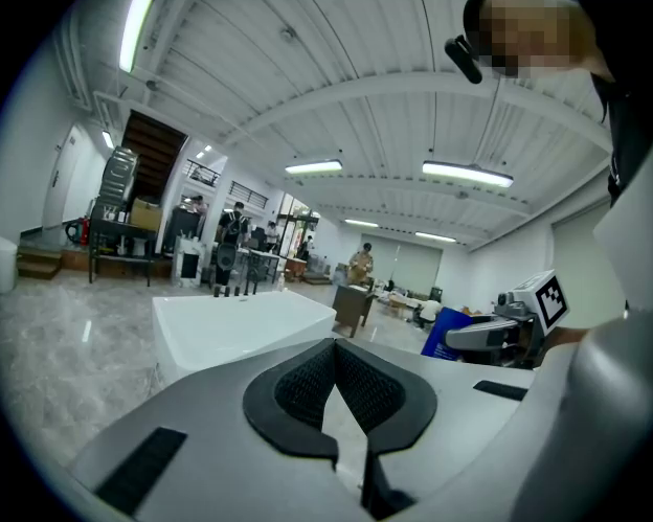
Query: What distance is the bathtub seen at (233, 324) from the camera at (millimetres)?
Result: It's roughly 897 mm from the lens.
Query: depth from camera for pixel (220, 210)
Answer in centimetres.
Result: Close to 289.4 cm.
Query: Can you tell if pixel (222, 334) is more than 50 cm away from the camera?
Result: yes
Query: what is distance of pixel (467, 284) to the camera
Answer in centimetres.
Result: Its depth is about 386.4 cm.
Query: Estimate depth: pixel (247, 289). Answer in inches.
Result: 56.4 in from the camera.
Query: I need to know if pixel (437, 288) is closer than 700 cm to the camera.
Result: yes
